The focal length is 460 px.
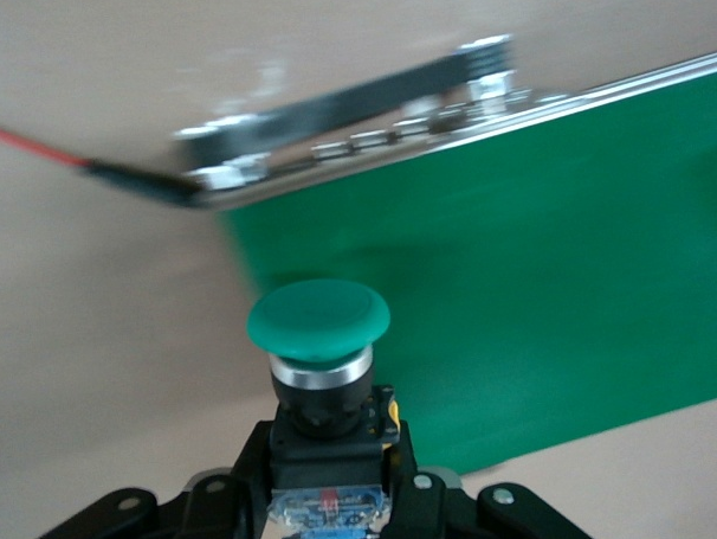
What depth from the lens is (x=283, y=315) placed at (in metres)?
0.133

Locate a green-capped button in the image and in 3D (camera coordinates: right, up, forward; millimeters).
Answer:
[320, 339], at (-10, -19, 123)

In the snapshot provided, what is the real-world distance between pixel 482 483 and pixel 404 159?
0.263 meters

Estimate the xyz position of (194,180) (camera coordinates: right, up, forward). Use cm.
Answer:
(-7.7, 4.2, 21.6)

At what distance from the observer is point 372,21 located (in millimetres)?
197

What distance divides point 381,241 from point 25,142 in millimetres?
165

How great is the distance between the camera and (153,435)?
0.893 feet

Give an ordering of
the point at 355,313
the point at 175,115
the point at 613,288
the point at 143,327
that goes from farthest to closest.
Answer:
1. the point at 143,327
2. the point at 175,115
3. the point at 613,288
4. the point at 355,313

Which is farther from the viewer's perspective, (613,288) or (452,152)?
(613,288)

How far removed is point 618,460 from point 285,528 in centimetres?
29.1

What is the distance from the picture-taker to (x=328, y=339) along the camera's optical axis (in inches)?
4.85

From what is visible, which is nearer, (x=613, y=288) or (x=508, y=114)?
(x=508, y=114)

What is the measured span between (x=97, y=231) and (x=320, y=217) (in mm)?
128

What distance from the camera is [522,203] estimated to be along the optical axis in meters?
0.164

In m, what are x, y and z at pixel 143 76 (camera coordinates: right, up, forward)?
(-0.092, 0.082, 0.195)

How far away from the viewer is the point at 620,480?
0.338m

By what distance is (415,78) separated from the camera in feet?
0.534

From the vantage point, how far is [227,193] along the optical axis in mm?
156
